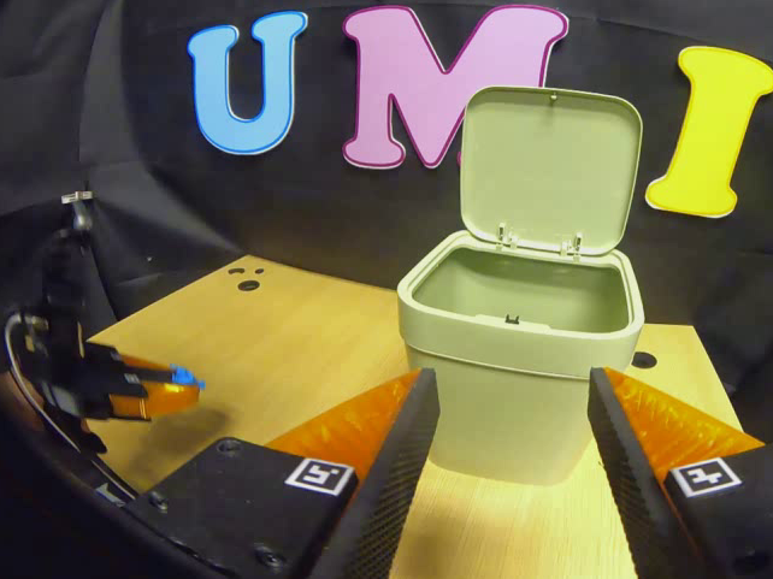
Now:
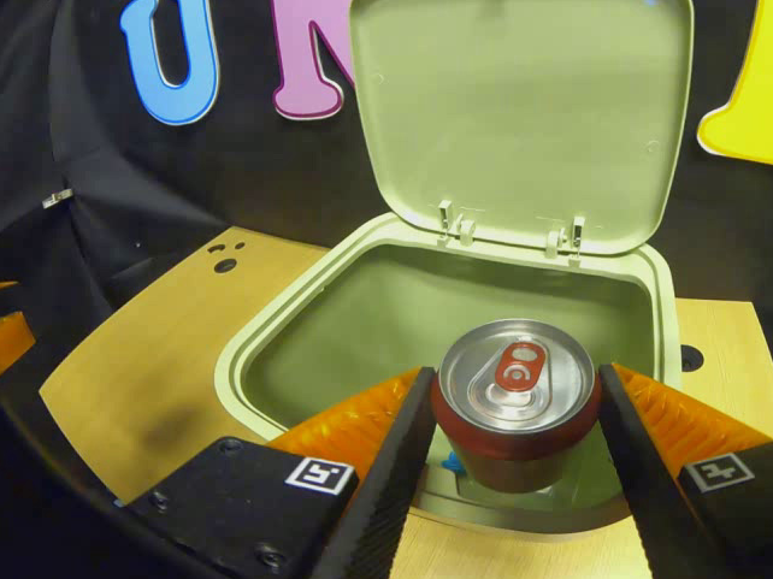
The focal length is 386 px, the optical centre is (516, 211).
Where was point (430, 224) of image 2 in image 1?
[490, 238]
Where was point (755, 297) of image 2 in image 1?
[695, 321]
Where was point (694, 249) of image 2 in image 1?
[644, 278]
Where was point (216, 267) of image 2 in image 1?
[239, 286]
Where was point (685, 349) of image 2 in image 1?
[642, 353]
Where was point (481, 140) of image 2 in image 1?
[531, 188]
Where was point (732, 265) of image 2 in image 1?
[675, 289]
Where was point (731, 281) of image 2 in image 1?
[674, 303]
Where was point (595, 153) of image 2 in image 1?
[591, 197]
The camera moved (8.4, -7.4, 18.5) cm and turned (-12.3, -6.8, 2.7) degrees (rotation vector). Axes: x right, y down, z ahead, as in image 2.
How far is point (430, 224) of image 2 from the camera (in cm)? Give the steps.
Same point in image 1: (490, 238)
Lens distortion: small
Without the rotation = (490, 238) rotated by (12.3, 6.8, -2.7) degrees = (535, 155)
Parallax in x = 535 − 430 = 105 px
Pixels from centre = 535 − 516 = 19 px
Depth = (focal length × move right − pixels from centre × move ahead) / parallax = (386 × 8.4 − 19 × 18.5) / 105 = (3242.4 − 351.5) / 105 = 2890.9 / 105 = 27.5 cm
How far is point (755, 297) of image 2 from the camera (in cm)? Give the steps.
Same point in image 1: (695, 321)
Lens distortion: too large to triangulate
Depth by eye ≈ 50.1 cm
